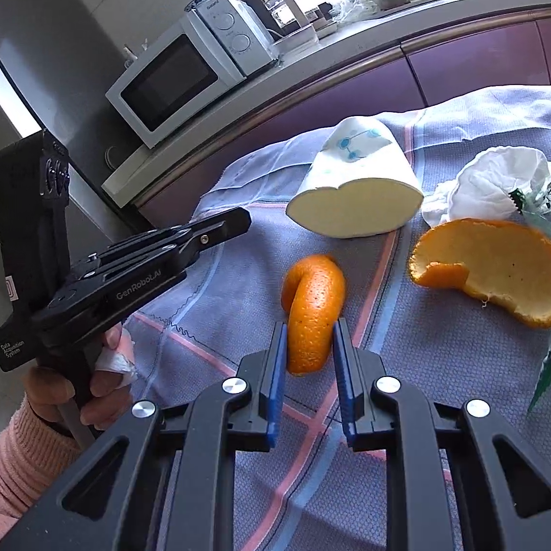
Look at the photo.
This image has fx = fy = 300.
Since the curled orange peel strip won't move, the crumpled white tissue must go to the left in the image to meet it.
The way the squashed paper cup must go, vertically in the frame, to land at the curled orange peel strip is down.
In this shot, the vertical image direction of the curled orange peel strip with respect to the crumpled white tissue is down.
For the wide cupped orange peel to get to the curled orange peel strip, it must be dragged across the image to the left.
For the squashed paper cup to get to the crumpled white tissue, it must be dragged across the image to the right.
